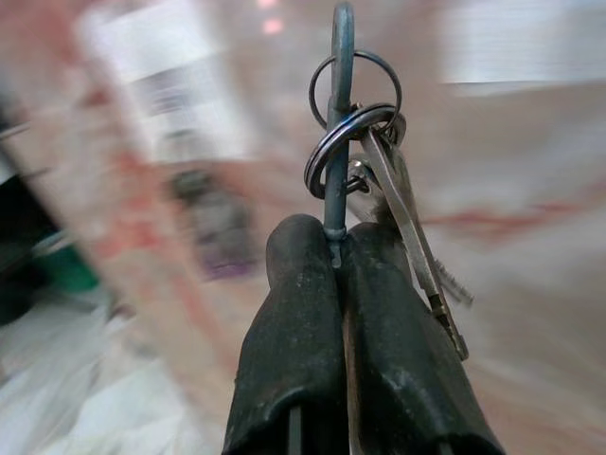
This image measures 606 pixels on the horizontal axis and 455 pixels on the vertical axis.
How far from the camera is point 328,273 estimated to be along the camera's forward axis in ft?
0.247

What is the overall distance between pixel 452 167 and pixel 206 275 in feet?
0.719

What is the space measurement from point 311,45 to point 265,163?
7.4 centimetres

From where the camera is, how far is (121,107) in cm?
26.8

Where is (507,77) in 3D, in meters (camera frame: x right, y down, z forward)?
(0.079, -0.058, 0.149)

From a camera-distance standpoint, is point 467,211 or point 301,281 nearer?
point 301,281

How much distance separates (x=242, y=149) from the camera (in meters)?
0.234

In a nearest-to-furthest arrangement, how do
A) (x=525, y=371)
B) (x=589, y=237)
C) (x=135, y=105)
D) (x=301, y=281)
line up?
(x=301, y=281), (x=589, y=237), (x=525, y=371), (x=135, y=105)

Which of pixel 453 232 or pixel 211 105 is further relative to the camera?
pixel 211 105

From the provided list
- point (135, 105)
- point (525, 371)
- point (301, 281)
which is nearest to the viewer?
point (301, 281)

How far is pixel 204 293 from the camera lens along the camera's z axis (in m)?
0.337

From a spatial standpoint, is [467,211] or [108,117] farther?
[108,117]

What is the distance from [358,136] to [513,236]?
12.9cm

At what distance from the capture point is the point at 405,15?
0.156 metres

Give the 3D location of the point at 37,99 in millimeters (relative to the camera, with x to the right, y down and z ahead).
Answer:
(-221, -105, 315)

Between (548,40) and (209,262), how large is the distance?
0.840 feet

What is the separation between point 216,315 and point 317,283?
298 mm

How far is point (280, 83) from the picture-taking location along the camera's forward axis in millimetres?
200

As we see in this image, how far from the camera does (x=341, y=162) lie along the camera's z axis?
8.9cm

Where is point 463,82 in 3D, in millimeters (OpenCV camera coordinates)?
(65, -59, 157)

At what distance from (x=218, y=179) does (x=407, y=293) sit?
20.7 centimetres

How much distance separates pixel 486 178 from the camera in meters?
0.172

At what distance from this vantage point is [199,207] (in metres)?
0.279
